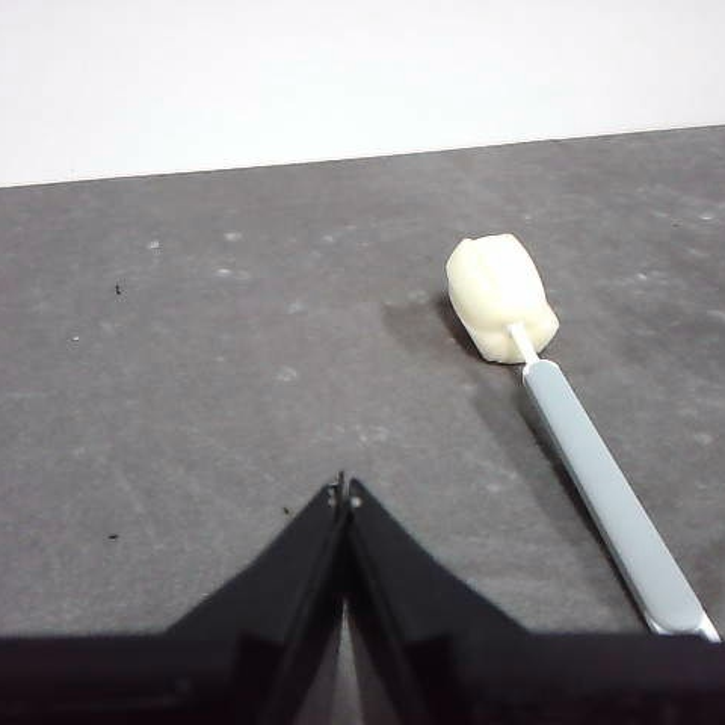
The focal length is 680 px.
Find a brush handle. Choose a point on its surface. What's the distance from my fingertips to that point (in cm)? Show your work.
Where the fingertips would meet: at (343, 502), depth ≈ 13.3 cm
Brush handle: at (672, 610), depth ≈ 24.1 cm
Forward = object depth − fingertip depth = 24.1 − 13.3 = 10.8 cm
Right of the fingertips ≈ 11.5 cm
Down from the fingertips ≈ 5.9 cm
Distance = √(forward² + right² + down²) = √(10.8² + 11.5² + 5.9²) = 16.8 cm
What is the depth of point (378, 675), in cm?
9.2
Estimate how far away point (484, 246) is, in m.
0.41
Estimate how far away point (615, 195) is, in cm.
65.1
